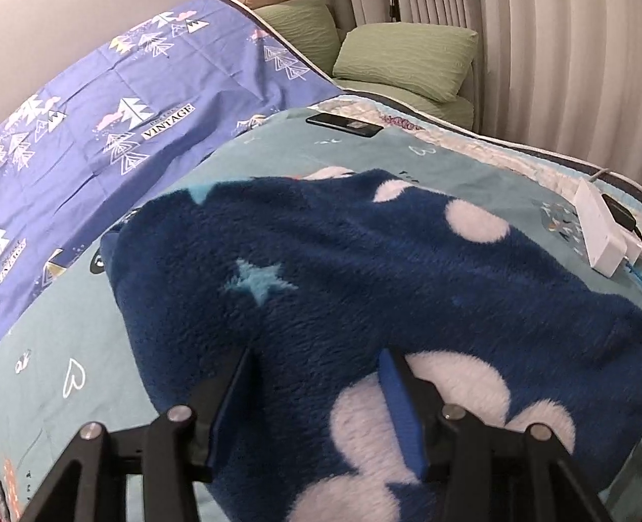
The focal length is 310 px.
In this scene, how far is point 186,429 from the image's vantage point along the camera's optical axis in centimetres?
6.4

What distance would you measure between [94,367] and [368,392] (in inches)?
11.38

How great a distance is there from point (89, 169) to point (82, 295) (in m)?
0.502

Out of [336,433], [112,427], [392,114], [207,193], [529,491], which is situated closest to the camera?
[529,491]

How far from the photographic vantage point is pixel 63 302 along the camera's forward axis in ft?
1.057

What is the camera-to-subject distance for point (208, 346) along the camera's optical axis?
0.110 m

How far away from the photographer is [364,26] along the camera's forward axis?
3.208 ft

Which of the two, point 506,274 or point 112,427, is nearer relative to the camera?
point 506,274

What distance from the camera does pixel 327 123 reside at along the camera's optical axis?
0.596 metres

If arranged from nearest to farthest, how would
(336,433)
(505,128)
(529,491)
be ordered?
(529,491) < (336,433) < (505,128)

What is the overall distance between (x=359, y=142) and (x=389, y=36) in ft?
2.433

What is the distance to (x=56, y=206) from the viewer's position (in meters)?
0.573

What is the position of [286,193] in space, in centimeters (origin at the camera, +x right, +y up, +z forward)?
(-1.8, 3.6, 16.2)

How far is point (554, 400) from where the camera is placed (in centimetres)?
7.9

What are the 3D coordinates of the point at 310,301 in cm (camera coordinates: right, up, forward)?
(-0.4, -1.5, 11.7)

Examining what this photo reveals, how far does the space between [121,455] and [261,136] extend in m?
0.601

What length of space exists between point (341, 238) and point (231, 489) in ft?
0.370

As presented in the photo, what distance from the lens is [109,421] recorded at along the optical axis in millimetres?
193

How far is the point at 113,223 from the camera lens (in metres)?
0.572

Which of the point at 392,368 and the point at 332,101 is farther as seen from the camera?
the point at 332,101

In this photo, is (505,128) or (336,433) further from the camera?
(505,128)

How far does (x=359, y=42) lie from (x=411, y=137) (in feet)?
2.489

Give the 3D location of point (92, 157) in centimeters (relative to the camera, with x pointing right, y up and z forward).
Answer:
(-61.3, 28.9, 63.5)
